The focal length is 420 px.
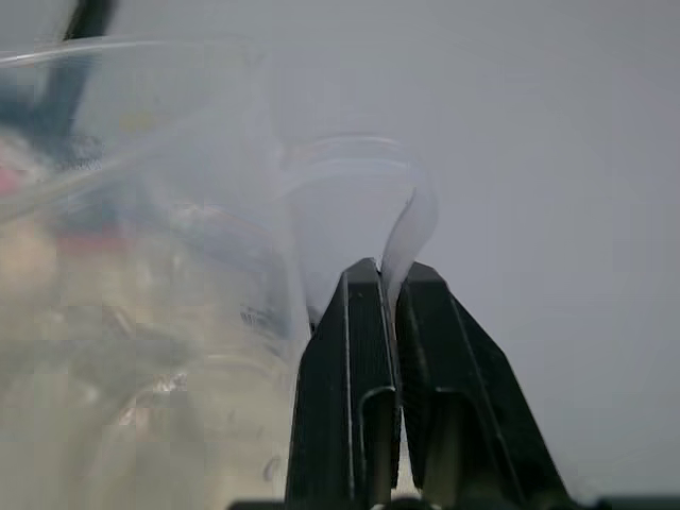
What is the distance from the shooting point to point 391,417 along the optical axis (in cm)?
6.6

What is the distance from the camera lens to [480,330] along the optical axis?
0.233 feet

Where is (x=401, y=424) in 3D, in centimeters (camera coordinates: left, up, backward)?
(-1.2, -3.1, -7.7)

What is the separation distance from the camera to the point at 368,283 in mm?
78

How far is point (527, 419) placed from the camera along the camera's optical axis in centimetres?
6.6

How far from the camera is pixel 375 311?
0.072m

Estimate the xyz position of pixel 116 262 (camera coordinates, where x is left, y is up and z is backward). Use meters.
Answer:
(0.092, -0.004, -0.176)

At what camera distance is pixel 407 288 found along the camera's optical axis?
0.253 ft

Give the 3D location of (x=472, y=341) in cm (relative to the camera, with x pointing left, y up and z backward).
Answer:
(-2.2, -1.4, -6.7)

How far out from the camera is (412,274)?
8.1cm

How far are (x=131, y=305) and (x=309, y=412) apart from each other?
5.45 inches

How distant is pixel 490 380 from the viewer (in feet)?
0.205

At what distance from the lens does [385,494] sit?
0.076 m
